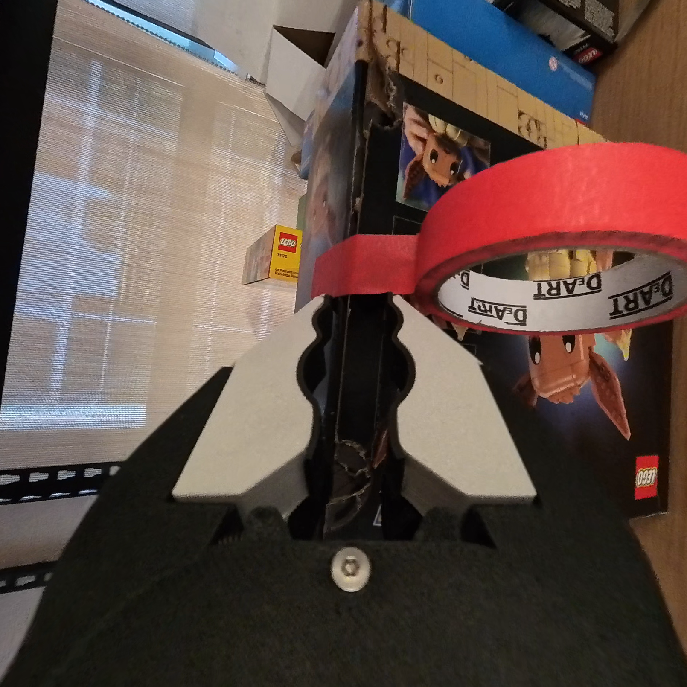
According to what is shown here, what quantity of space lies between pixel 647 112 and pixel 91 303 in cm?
70.2

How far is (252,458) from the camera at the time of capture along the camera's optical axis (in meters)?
0.072

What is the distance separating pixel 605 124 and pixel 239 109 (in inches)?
22.19

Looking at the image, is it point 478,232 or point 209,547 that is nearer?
point 209,547

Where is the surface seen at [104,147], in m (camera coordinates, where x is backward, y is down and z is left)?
(-0.530, -0.299, 0.359)

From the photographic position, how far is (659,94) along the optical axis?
27.1cm

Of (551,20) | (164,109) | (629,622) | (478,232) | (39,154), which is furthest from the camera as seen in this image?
(164,109)

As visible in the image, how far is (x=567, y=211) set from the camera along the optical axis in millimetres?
82

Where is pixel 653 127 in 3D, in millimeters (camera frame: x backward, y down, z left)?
(-274, -186, -268)

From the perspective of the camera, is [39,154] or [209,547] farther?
[39,154]

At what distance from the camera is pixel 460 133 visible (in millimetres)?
168

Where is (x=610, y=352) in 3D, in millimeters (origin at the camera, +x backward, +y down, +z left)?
(-221, 6, -180)

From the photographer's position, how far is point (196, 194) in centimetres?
58.9

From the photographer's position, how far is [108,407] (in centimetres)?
54.6

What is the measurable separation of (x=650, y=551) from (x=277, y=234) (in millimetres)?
441

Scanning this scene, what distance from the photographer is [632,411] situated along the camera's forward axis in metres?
0.233

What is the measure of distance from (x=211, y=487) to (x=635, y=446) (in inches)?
11.39

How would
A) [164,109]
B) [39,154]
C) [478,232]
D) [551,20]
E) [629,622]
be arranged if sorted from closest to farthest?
[629,622] < [478,232] < [551,20] < [39,154] < [164,109]

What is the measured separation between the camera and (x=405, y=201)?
0.504ft

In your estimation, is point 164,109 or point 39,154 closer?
point 39,154

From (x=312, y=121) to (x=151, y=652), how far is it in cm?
23.3

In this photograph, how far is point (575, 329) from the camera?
5.79 inches

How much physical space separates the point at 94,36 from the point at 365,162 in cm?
64.9
